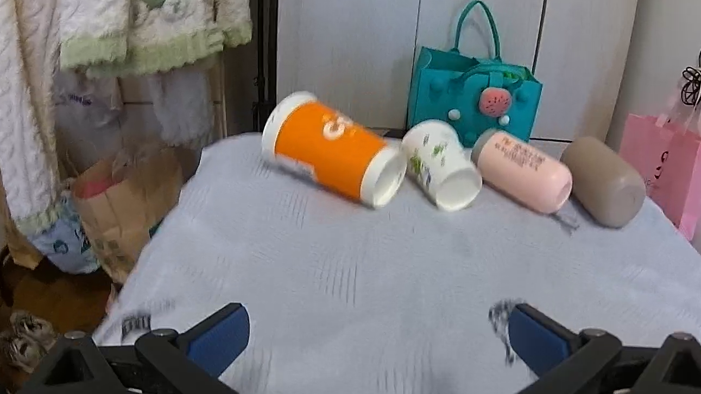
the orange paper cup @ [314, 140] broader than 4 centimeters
yes

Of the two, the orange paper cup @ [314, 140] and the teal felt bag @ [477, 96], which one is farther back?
teal felt bag

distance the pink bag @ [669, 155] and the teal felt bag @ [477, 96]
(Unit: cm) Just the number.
54.5

